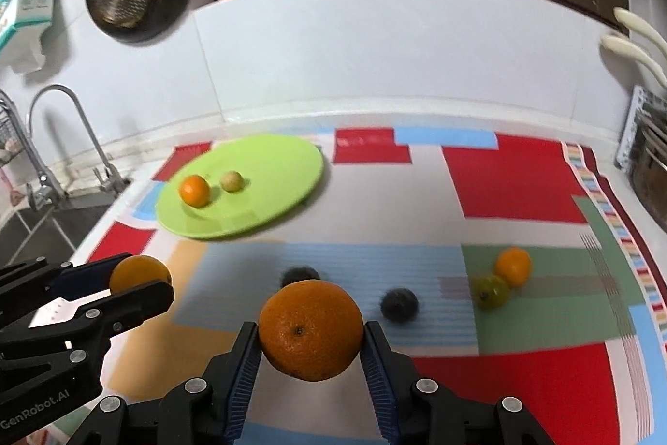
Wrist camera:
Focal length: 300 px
**Going by the picture, should the green fruit at (491, 291) be shifted right or left to make it more off-centre?
(1) left (2) right**
2

**Which way would a fan aimed from the larger orange at (311, 329) at the green fruit at (491, 291) push the air, left or right as seen by the camera?
(1) left (2) right**
2

**If two balls were rolled at equal speed straight from the camera, one to the larger orange at (311, 329) and one to the green fruit at (491, 291), which object would be hit later, the green fruit at (491, 291) or the larger orange at (311, 329)?
(1) the green fruit (2) the larger orange**
1

